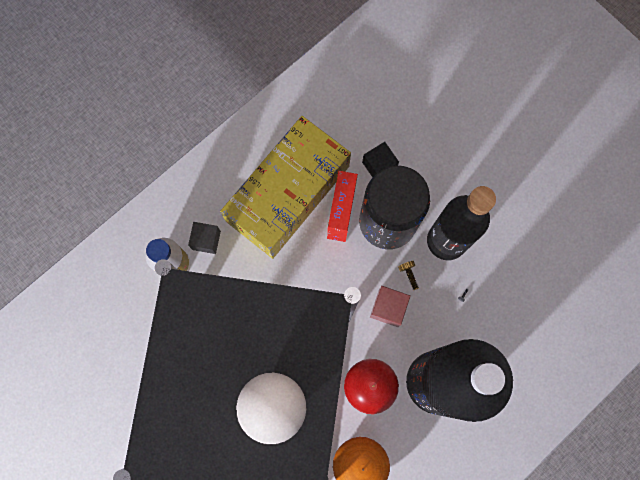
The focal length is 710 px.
Question: Set the gripper width for the ball @ [271, 408]: how wide is it? No need to be exact. Tell me briefly.
Answer: The ball @ [271, 408]: about 3 inches.

Question: Does the cube @ [390, 306] fit in 4 inches of space side to side? True or false?
Answer: True

